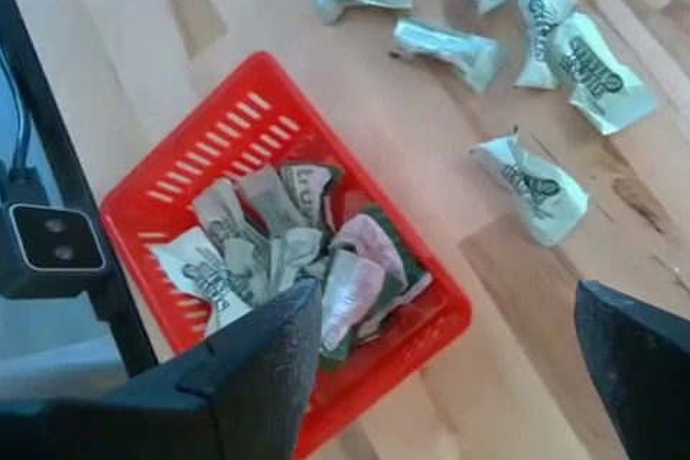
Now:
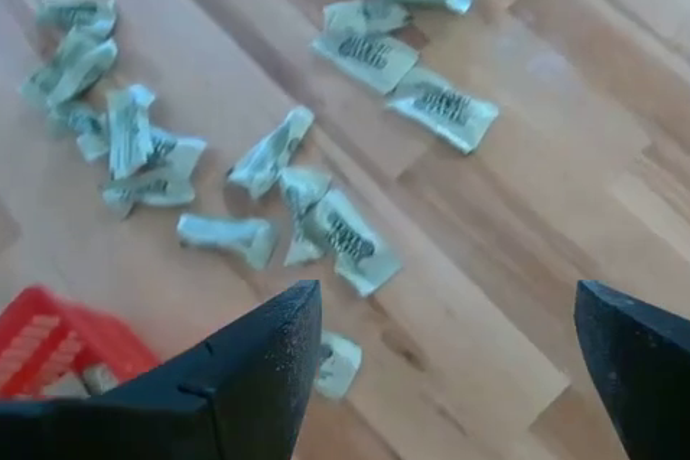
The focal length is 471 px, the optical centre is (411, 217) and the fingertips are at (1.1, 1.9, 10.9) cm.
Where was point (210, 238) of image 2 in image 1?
[430, 46]
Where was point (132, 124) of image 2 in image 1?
out of view
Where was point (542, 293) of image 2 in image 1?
out of view
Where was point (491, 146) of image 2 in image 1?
out of view
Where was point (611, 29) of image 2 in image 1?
out of view
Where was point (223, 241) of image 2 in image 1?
[444, 52]
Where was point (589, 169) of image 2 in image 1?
out of view
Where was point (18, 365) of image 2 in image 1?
[226, 144]
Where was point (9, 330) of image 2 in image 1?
[225, 102]
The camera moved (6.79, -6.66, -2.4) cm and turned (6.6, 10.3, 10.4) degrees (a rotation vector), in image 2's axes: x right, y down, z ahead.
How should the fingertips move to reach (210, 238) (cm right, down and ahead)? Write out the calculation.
In image 1: (430, 46)
Lens distortion: small
Without the rotation = (430, 46) rotated by (-6.6, -10.3, -10.4) degrees = (320, 110)
Parallax in y = 110 − 238 = -128 px
Pixels from centre = 110 − 217 = -107 px
Depth = (focal length × move down − pixels from centre × move ahead) ÷ parallax = (471 × (-6.66) − (-107) × (-2.4)) ÷ (-128) = (-3136.86 − 256.8) ÷ (-128) = -3393.66 ÷ (-128) = 26.5 cm
Right of the camera = (x − centre x) × depth ÷ focal length = (210 − 411) × 26.5 ÷ 471 = -11.3 cm
Down from the camera = (y − centre y) × depth ÷ focal length = (238 − 217) × 26.5 ÷ 471 = 1.2 cm
Offset = (right, down, depth) − fingertips = (-11.3, 1.2, 26.5) − (1.1, 1.9, 10.9) = (-12.4, -0.7, 15.6) cm
Between the fingers? no
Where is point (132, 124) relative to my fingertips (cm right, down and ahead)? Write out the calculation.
In image 1: out of view, so can't triangulate
Depth ≈ 28.8 cm
Right of the camera ≈ -17.3 cm
Down from the camera ≈ -5.8 cm
Offset = (right, down, depth) − fingertips = (-17.3, -5.8, 28.8) − (1.1, 1.9, 10.9) = (-18.4, -7.7, 17.9) cm
Between the fingers? no
